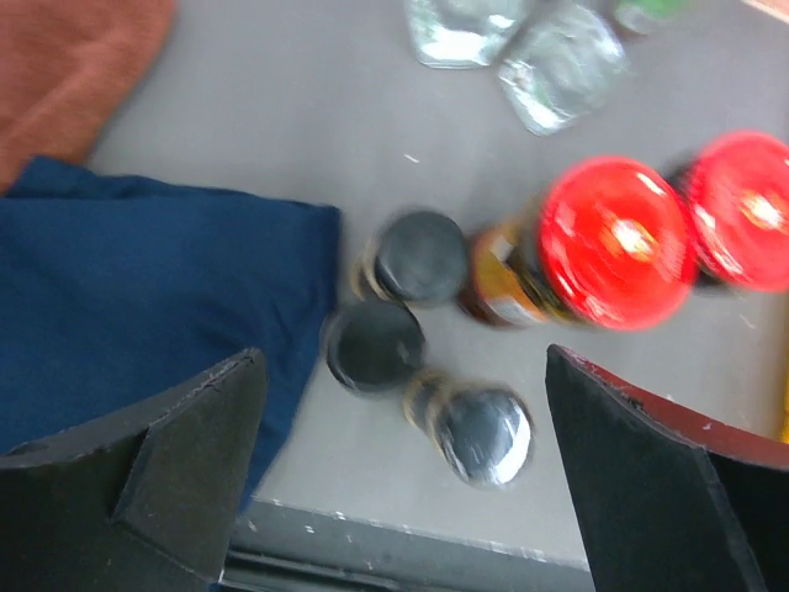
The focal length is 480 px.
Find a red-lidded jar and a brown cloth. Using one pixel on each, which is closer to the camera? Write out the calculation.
Red-lidded jar: at (732, 188), depth ≈ 19.5 cm
Brown cloth: at (75, 56), depth ≈ 26.0 cm
Compare the depths: 19.5 < 26.0
Closer: red-lidded jar
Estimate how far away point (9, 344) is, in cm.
20.0
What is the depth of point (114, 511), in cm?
7.4
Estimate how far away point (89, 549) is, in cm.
6.9
